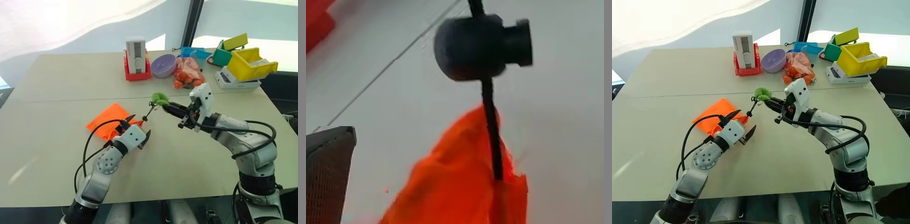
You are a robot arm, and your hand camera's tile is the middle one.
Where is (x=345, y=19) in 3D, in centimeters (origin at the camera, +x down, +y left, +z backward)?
(-8.6, 10.1, -38.1)

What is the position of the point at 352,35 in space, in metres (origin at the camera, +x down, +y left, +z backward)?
(-0.065, 0.088, -0.351)

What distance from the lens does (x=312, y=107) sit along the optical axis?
0.29m

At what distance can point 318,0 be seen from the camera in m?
0.35

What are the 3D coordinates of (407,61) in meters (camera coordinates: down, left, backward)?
(-0.033, 0.031, -0.271)

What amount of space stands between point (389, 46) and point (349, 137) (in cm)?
20.8

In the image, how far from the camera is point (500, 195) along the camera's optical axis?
0.376 feet

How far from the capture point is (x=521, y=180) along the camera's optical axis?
121 mm

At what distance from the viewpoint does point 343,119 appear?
25.9cm

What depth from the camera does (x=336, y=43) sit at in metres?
0.36

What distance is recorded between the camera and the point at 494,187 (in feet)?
0.38

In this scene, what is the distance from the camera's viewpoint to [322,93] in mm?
304

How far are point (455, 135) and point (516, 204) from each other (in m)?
0.03

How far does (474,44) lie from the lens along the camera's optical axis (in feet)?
0.29
